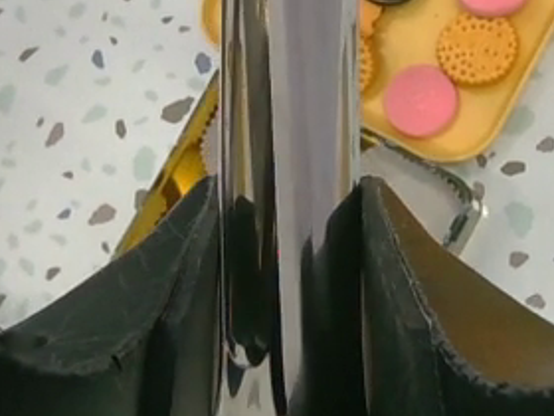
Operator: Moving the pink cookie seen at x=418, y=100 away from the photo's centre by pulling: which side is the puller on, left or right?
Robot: Right.
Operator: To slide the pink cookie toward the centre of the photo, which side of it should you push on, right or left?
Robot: Right.
